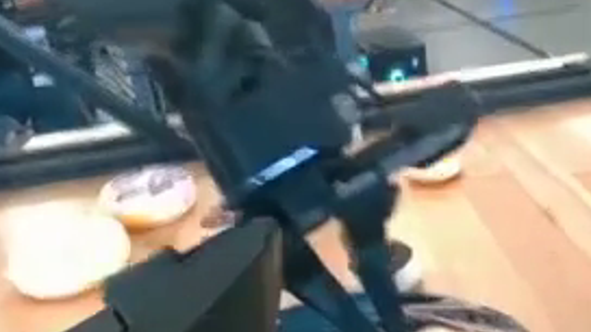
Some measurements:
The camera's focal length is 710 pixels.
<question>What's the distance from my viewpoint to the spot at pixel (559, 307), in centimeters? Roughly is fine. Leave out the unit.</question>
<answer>42</answer>
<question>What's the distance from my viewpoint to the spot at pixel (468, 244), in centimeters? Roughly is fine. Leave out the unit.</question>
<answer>51</answer>
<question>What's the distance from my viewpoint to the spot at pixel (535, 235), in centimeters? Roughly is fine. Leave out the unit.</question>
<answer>51</answer>
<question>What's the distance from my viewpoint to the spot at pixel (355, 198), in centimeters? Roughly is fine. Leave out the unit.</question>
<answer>32</answer>
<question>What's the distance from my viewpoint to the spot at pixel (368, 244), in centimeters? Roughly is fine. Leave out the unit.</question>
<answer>32</answer>
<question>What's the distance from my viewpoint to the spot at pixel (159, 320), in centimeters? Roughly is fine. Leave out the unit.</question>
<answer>8</answer>
